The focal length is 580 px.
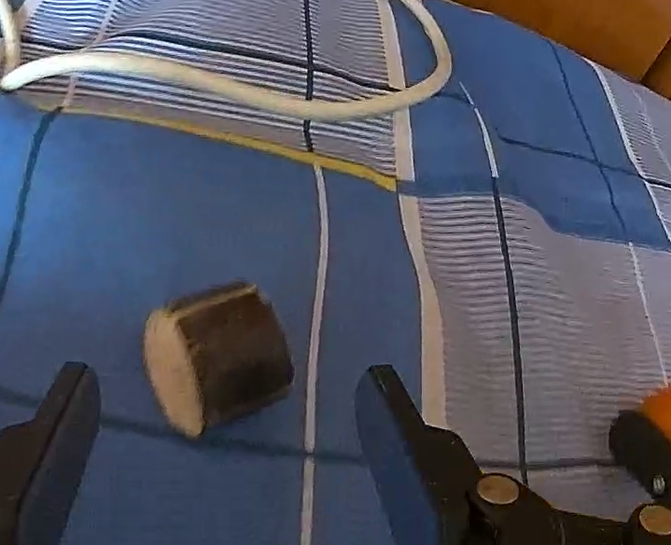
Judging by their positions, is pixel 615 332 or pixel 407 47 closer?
pixel 615 332

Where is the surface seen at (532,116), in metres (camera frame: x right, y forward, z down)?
(0.106, 0.282, -0.078)

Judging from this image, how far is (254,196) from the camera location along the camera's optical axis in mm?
189

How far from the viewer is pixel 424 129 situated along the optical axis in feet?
0.780

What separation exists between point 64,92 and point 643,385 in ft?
0.846

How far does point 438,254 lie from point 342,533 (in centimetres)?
10.4

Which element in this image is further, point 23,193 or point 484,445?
point 484,445

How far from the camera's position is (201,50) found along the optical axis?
0.213 meters

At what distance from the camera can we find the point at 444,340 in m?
0.192

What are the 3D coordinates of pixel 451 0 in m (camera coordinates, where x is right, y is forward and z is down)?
(0.082, 0.339, -0.173)

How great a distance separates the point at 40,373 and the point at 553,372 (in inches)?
6.84

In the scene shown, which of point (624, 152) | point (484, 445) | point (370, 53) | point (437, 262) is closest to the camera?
point (484, 445)

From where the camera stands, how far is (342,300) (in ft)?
0.605

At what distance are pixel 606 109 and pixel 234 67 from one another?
23.7 cm

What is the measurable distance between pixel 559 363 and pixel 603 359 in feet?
0.087

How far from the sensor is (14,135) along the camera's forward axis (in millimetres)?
153

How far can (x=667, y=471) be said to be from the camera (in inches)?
6.41

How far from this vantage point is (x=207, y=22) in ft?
0.734

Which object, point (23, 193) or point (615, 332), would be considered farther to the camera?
point (615, 332)

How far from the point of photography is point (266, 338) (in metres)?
0.138

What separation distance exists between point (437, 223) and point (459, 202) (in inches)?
0.66

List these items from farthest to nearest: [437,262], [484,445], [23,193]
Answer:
1. [437,262]
2. [484,445]
3. [23,193]

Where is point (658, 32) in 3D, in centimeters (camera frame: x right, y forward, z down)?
(25.9, 36.4, -17.3)
